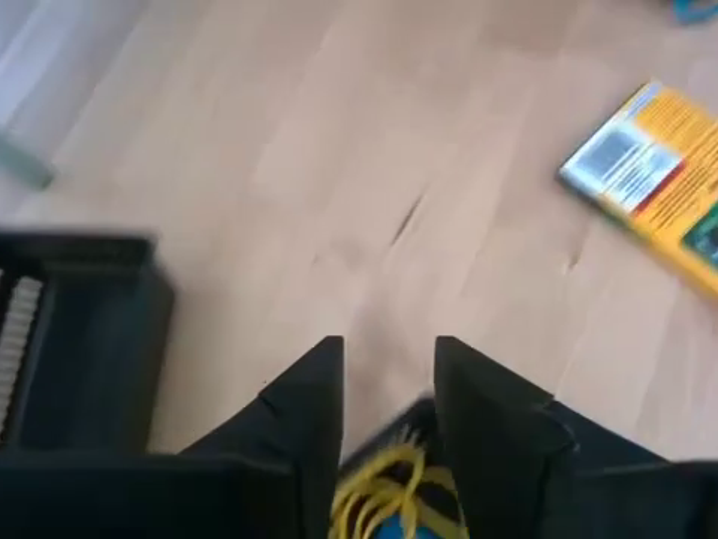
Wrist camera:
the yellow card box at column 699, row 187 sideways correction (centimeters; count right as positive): +16.4
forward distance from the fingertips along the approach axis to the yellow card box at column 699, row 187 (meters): 0.140
